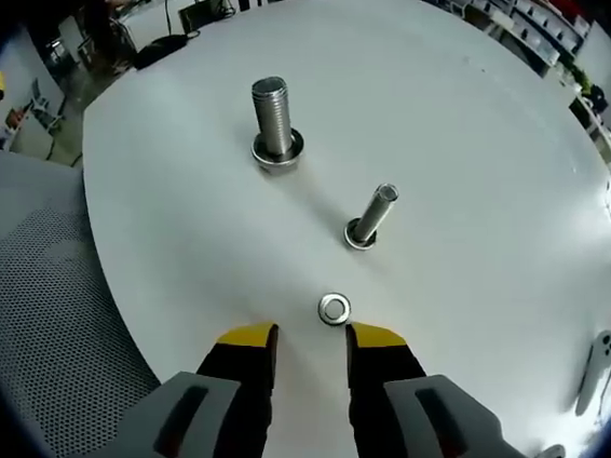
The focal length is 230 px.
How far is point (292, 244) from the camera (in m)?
0.143
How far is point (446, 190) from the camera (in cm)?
15.5
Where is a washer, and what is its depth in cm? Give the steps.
Position in the image: (335, 308)
Opposite edges: (317, 309), (350, 309)
Size in the image = 350 - 317 = 33 px
Real size ≈ 1.9 cm
Depth = focal length * real size / size in the image = 230 * 1.9 / 33 = 13.2 cm
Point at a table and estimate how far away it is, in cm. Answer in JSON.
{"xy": [479, 160], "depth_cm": 16.7}
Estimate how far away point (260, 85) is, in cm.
10.5
